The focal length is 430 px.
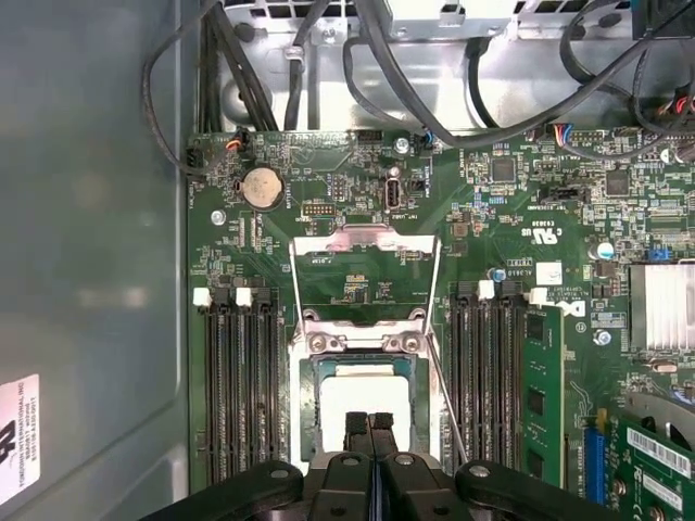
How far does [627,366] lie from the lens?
0.216 m

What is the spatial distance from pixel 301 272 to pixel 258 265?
2.3 cm

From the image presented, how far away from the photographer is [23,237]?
0.113 metres

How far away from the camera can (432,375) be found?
216mm

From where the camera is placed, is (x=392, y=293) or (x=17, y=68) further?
(x=392, y=293)

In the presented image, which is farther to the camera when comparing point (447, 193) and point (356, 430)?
point (447, 193)

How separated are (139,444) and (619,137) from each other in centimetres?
26.8

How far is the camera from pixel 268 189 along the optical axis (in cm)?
21.5

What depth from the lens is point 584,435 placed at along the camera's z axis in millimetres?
216

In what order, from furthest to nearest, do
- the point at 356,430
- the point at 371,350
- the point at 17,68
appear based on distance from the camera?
the point at 371,350 > the point at 356,430 > the point at 17,68

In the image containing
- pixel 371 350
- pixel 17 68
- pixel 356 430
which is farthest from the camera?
pixel 371 350

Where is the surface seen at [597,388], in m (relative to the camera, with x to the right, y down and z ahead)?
(0.128, 0.062, 0.216)

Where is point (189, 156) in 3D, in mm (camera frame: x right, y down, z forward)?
(-77, -54, 214)

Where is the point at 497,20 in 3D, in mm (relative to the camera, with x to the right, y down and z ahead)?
(50, -81, 140)

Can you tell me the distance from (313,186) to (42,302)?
13.2 cm

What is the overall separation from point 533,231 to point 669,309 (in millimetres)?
74

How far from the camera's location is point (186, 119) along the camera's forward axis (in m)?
0.223

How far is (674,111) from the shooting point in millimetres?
214

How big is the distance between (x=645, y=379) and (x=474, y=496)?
16.9 centimetres

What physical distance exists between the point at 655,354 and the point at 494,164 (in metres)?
0.126

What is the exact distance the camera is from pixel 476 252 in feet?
0.717

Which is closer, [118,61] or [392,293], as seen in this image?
[118,61]

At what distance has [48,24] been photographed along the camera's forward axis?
12.3 centimetres
